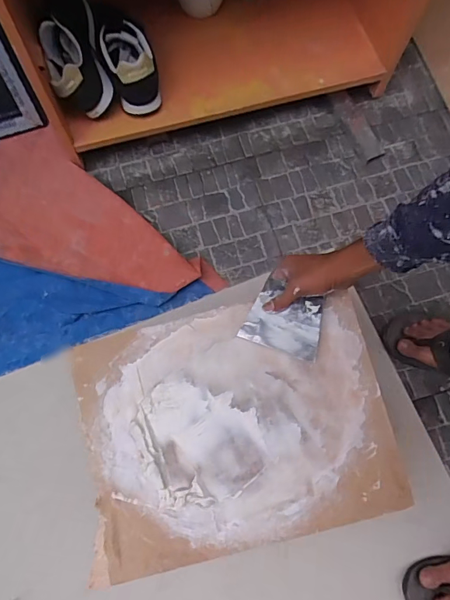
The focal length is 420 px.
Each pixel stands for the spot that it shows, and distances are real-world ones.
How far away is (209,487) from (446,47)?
1071mm

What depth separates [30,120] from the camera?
908 millimetres

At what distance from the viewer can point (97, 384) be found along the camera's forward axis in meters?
0.58

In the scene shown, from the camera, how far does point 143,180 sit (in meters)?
0.92

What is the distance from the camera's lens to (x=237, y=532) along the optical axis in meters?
0.53

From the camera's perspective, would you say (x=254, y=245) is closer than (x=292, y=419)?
No

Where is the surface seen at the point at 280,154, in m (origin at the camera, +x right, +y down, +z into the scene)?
(0.122, -0.322, 0.954)

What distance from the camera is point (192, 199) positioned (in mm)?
907

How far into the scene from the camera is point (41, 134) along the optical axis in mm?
912

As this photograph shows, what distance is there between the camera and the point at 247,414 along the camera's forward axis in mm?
563

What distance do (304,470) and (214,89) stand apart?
88.9 cm

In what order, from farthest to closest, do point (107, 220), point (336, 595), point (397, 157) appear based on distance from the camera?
point (397, 157) > point (107, 220) > point (336, 595)

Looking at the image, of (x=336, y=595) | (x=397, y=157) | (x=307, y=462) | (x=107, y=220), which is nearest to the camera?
(x=307, y=462)

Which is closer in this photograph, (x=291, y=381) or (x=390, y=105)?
(x=291, y=381)

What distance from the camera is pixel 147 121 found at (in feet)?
2.77

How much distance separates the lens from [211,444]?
0.56 metres

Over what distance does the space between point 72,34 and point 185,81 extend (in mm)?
312

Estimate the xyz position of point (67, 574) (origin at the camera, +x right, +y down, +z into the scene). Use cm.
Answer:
(-27.6, 48.2, 69.0)

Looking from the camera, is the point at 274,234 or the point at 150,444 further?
the point at 274,234

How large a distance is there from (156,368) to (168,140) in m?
0.57

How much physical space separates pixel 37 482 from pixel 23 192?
58.6 centimetres

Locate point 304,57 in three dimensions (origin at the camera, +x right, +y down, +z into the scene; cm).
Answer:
(17.6, -53.9, 97.5)

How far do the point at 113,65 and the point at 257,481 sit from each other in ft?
2.55
